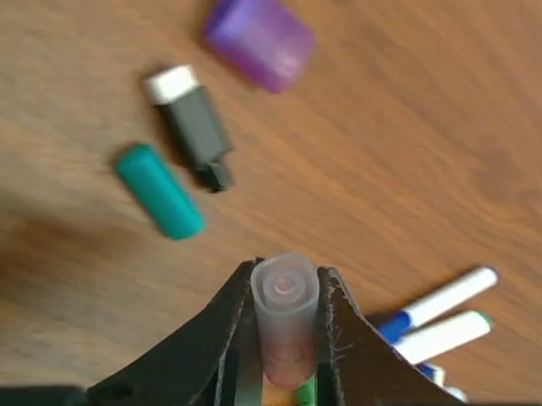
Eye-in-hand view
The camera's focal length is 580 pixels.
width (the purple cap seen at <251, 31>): 3 centimetres
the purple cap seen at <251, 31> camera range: 18 centimetres
